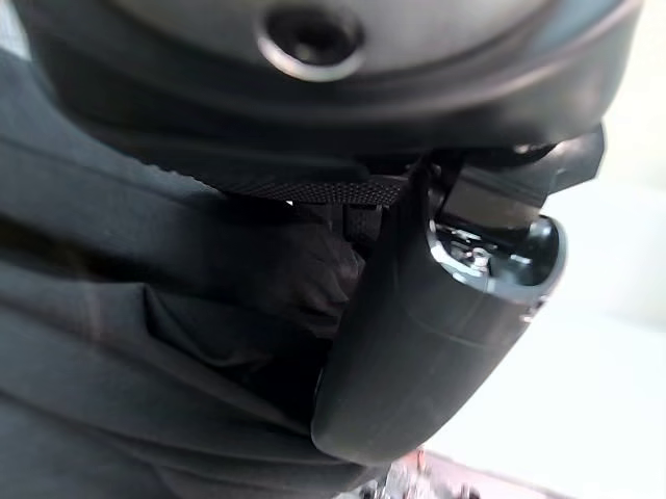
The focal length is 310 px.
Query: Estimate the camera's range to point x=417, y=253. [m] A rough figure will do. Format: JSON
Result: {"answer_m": 0.07}
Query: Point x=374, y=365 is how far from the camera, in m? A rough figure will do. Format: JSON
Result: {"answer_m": 0.09}
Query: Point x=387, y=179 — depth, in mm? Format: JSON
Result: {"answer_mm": 85}
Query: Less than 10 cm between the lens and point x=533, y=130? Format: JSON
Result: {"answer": true}
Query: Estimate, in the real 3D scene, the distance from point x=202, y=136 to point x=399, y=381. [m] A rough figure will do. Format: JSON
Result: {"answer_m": 0.08}
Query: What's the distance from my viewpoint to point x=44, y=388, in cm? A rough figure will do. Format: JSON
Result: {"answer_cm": 10}
